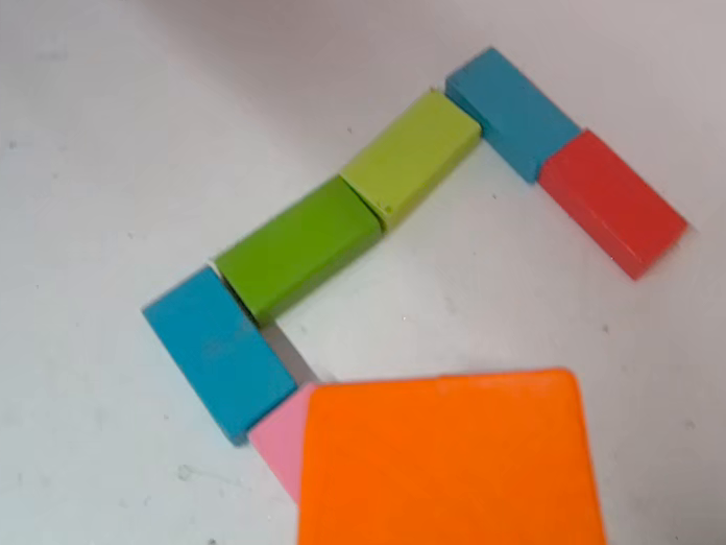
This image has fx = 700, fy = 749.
- the green block at pixel [324, 232] width: 0.031 m
- approx. length of the green block at pixel [324, 232]: 0.060 m
